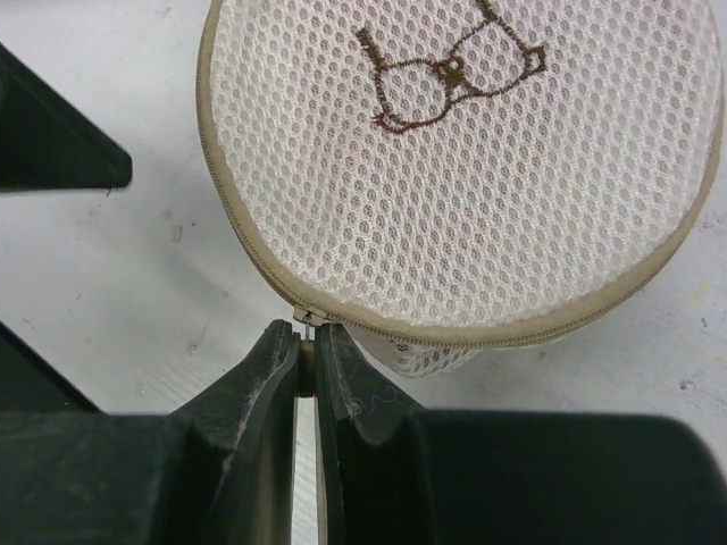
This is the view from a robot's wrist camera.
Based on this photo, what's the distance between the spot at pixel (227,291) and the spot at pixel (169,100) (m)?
0.15 m
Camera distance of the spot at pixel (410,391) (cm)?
25 cm
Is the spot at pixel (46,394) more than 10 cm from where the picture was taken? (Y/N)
Y
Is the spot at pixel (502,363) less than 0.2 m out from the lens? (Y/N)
N
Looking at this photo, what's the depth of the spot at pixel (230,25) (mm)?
149 mm
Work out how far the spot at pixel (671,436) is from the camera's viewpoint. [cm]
4 cm
